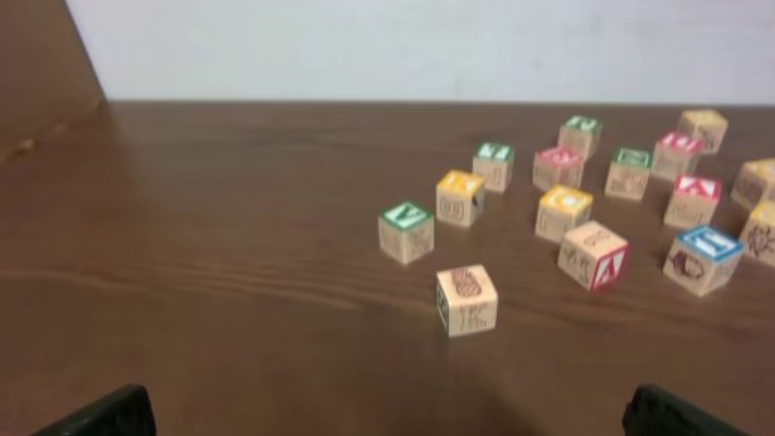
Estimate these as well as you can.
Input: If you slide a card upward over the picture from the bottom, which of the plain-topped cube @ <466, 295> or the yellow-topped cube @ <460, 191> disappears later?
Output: The yellow-topped cube.
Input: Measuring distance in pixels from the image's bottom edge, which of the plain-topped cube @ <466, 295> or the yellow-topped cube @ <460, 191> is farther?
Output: The yellow-topped cube.
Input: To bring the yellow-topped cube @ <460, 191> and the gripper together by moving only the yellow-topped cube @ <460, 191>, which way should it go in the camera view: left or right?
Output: Left.
